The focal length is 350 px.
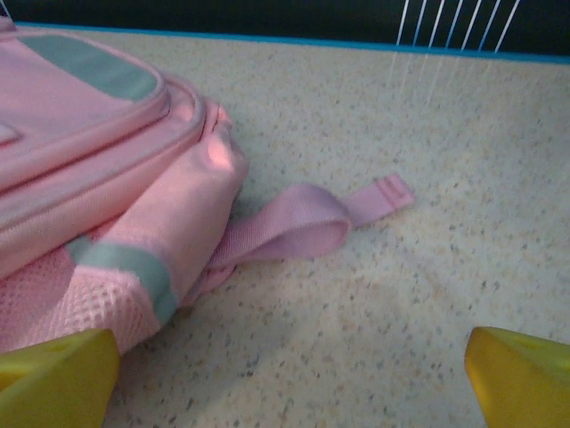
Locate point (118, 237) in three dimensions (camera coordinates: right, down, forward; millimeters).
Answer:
(-61, 7, 126)

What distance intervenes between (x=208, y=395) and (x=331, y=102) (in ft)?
0.81

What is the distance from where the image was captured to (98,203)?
0.14 meters

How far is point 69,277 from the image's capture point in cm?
13.4

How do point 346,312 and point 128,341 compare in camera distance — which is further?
point 346,312

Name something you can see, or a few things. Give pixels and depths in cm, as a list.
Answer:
- loose pink strap [294,227]: 16.6 cm

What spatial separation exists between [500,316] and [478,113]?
0.19 metres

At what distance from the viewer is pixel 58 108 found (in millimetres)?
167

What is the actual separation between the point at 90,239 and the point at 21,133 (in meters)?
0.06

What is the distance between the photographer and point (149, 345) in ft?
0.54

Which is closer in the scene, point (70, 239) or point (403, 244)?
point (70, 239)

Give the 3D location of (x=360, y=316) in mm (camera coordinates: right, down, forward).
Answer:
(37, 49, 175)

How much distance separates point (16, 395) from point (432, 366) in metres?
0.16

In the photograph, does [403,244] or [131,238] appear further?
[403,244]

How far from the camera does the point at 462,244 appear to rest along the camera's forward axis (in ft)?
0.67

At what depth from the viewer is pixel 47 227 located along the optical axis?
0.13 meters

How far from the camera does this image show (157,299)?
0.12 metres

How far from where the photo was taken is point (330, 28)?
0.41 metres
